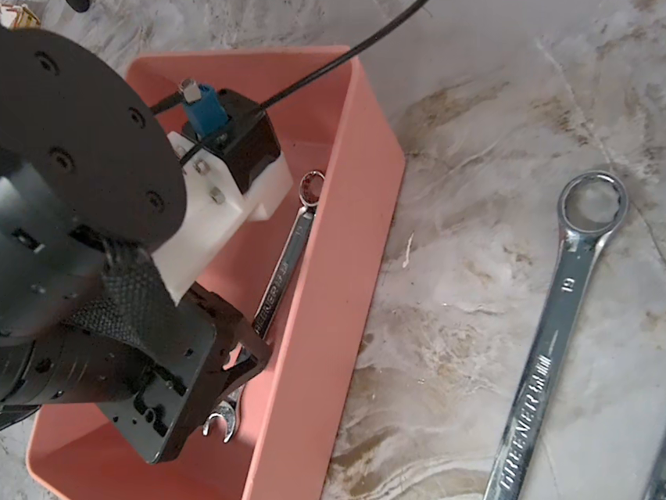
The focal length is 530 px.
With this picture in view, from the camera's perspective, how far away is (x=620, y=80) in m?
0.26

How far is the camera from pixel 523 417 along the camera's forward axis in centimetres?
24.0

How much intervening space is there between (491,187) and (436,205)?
1.15 inches

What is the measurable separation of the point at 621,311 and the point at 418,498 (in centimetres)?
12.6

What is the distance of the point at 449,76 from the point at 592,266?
12.6 cm

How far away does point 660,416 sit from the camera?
22.0 centimetres

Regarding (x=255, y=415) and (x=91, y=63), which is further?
(x=255, y=415)

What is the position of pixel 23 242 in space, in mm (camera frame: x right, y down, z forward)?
(-75, -1, 125)

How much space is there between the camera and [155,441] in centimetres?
21.3

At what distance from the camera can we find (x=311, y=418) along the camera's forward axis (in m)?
0.25

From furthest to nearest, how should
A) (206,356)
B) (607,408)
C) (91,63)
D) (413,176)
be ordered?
(413,176)
(607,408)
(206,356)
(91,63)

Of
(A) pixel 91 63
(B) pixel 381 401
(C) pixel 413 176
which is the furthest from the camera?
(C) pixel 413 176

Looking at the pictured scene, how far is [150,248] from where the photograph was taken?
0.14 metres

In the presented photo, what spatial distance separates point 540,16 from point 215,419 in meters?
0.28

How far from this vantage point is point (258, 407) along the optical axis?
12.33 inches

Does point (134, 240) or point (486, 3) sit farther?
point (486, 3)

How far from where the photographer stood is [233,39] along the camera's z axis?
1.303 feet

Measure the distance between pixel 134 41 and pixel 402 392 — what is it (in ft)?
1.17

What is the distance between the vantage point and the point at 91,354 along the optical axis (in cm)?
19.0

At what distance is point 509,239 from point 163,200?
17.9 centimetres

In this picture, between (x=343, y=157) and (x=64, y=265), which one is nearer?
(x=64, y=265)

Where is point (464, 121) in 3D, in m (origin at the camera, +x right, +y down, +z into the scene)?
(0.070, -0.062, 0.295)

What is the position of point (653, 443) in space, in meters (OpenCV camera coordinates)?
(0.135, 0.077, 0.218)
